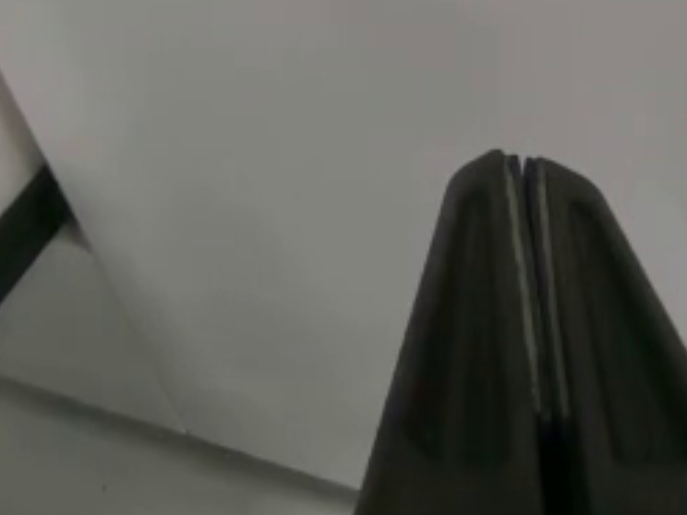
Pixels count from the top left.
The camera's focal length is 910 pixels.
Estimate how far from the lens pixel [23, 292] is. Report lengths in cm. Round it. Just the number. 62
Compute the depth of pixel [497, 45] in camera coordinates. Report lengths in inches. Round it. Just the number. 11
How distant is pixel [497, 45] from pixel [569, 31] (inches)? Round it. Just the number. 1
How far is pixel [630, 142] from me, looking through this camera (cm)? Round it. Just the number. 30
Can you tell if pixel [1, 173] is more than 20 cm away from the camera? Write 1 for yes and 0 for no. 1
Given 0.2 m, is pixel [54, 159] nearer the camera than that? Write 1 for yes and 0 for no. 0
